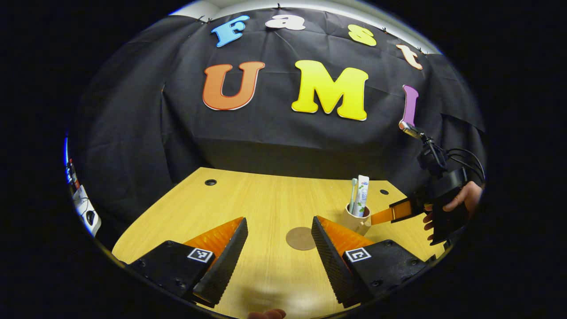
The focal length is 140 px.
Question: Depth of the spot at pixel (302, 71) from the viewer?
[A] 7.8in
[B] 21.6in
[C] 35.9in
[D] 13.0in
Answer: B

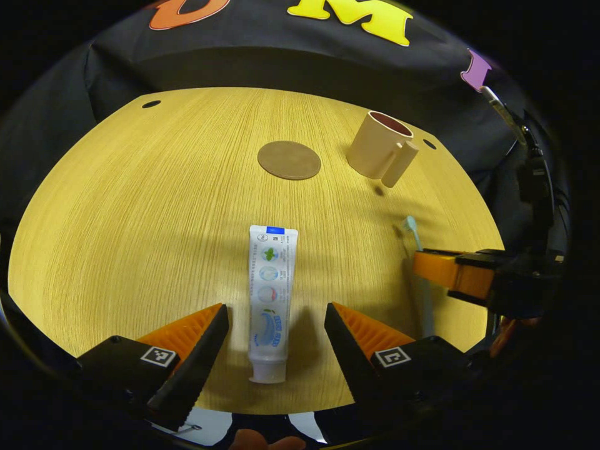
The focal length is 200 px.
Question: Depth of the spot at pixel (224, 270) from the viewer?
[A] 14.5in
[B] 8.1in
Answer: B

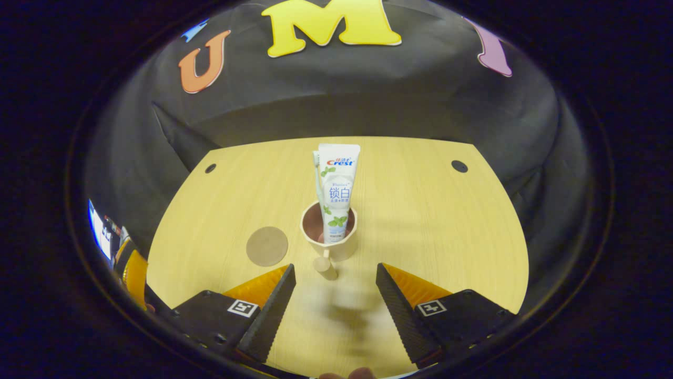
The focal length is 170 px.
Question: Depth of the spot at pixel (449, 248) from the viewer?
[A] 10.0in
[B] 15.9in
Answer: A

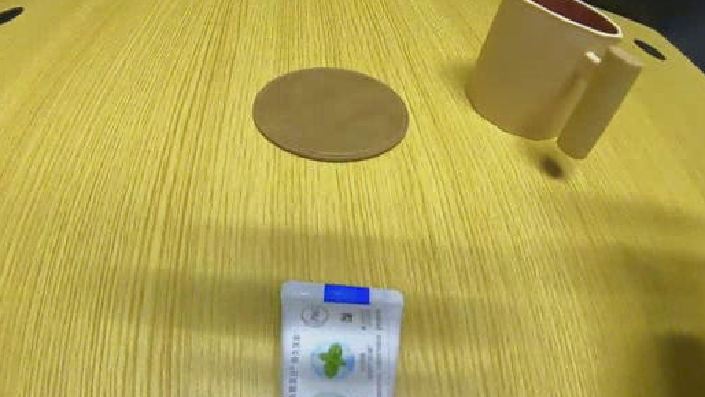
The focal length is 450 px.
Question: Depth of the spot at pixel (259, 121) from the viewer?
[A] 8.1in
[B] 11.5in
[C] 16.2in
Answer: B

